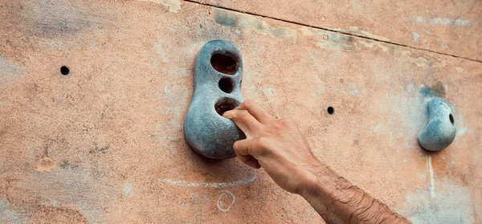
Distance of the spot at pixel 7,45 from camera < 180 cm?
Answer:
Yes
